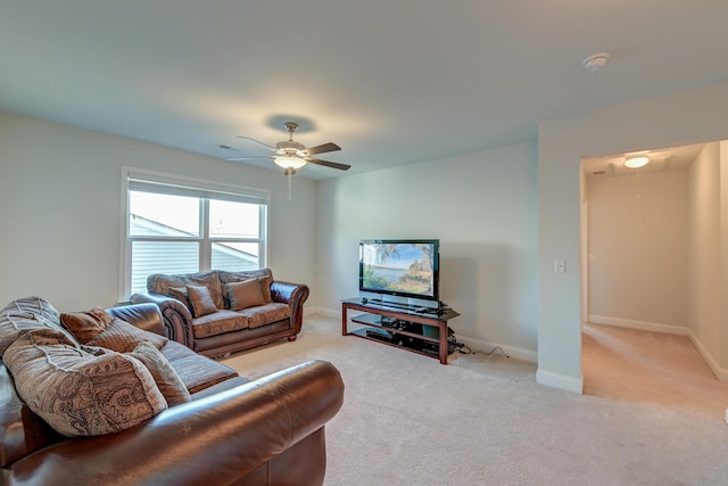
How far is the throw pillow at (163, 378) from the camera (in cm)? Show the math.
Endpoints: (138, 343), (183, 403)
Real span ≈ 30.2 cm
Span in the image = √((183 − 138)² + (403 − 343)²) = 75 px
Focal length ≈ 320 px
Distance from the camera = focal length × real span / span in the image = 320 × 30.2 / 75 = 128.9 cm
